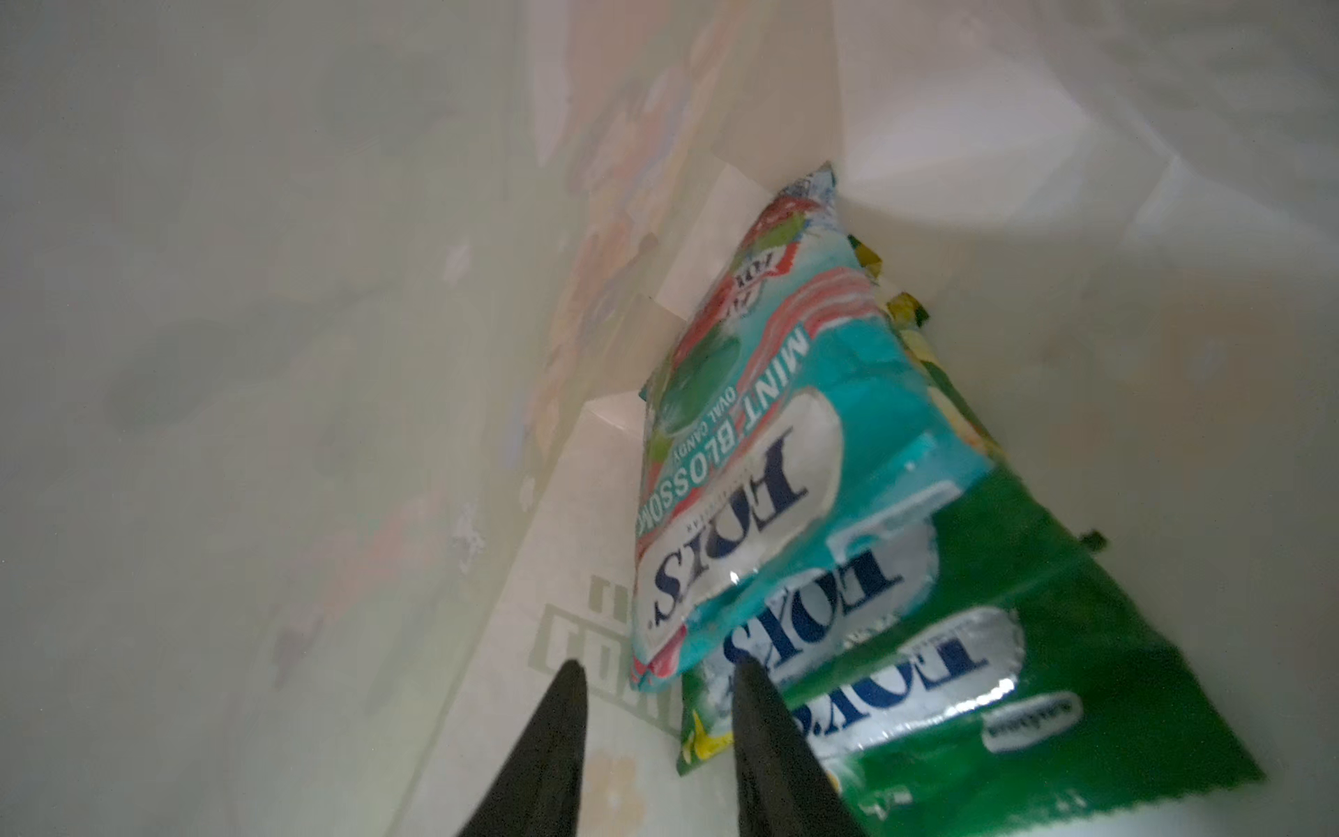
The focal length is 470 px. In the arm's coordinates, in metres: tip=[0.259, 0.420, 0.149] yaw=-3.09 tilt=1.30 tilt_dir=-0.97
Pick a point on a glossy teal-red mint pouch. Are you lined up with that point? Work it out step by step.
Glossy teal-red mint pouch: pixel (761, 450)
Spot straight below the gripper: (870, 681)
Gap right in the picture: about 0.003 m
Gap up in the picture: about 0.054 m
Picture right, in the arm's axes = (cos(yaw), sin(yaw)) = (cos(-3.09), sin(-3.09)) = (-0.999, -0.052)
Picture up, in the arm's axes = (-sin(yaw), cos(yaw)) = (0.052, -0.999)
Move = gap right * picture right + gap up * picture up = 0.003 * (-0.999, -0.052) + 0.054 * (0.052, -0.999) = (0.000, -0.054) m
New position = tip + move = (0.259, 0.420) + (0.000, -0.054) = (0.259, 0.366) m
Length of the move = sqrt(0.000^2 + (-0.054)^2) = 0.054 m
Lined up (within 0.02 m)? 0.054 >= 0.02, so no
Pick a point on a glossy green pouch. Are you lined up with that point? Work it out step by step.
Glossy green pouch: pixel (1015, 689)
Spot straight below the gripper: (870, 681)
Gap right in the picture: about 0.028 m
Gap up in the picture: about -0.001 m
Picture right, in the arm's axes = (cos(yaw), sin(yaw)) = (cos(-3.09), sin(-3.09)) = (-0.999, -0.052)
Picture up, in the arm's axes = (-sin(yaw), cos(yaw)) = (0.052, -0.999)
Move = gap right * picture right + gap up * picture up = 0.028 * (-0.999, -0.052) + (-0.001) * (0.052, -0.999) = (-0.028, 0.000) m
New position = tip + move = (0.259, 0.420) + (-0.028, 0.000) = (0.231, 0.420) m
Length of the move = sqrt((-0.028)^2 + 0.000^2) = 0.028 m
Lined up (within 0.02 m)? 0.028 >= 0.02, so no
